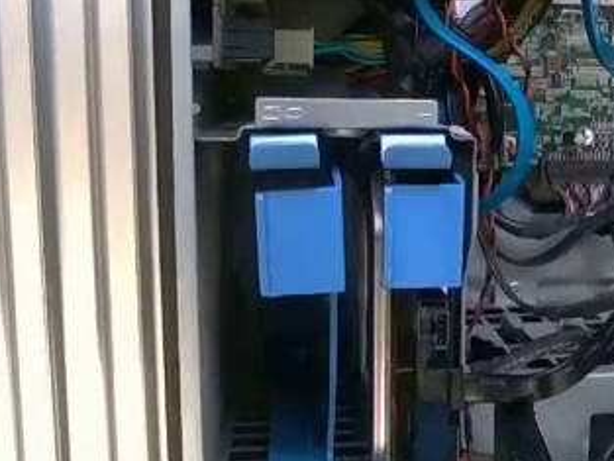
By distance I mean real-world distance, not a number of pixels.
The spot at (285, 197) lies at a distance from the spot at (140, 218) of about 0.165 meters.
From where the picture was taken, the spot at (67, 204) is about 0.336 meters away.
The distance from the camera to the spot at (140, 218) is 0.340 meters.
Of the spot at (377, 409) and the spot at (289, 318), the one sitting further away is the spot at (289, 318).
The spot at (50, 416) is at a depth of 0.351 meters.
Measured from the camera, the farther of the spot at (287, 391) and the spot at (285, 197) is the spot at (287, 391).
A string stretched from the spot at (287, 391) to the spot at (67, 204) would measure 0.123 meters.
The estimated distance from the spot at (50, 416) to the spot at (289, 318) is 0.114 meters.
